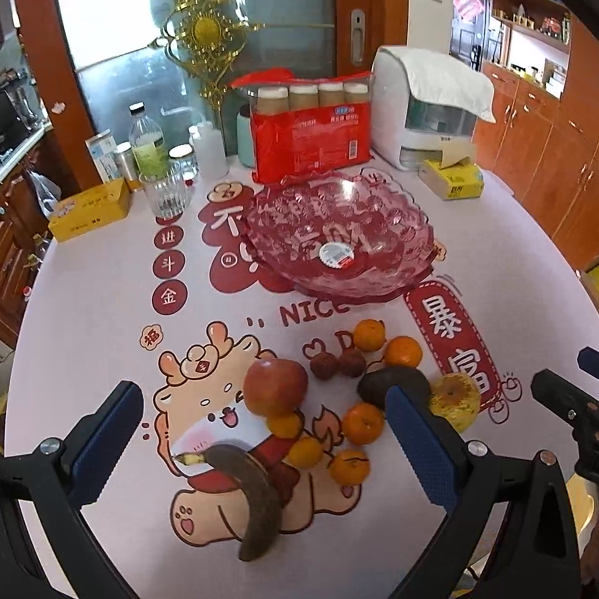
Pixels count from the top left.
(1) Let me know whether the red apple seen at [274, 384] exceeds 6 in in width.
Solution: No.
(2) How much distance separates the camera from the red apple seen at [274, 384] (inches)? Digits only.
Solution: 10.8
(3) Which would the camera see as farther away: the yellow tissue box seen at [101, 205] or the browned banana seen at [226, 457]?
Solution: yellow tissue box
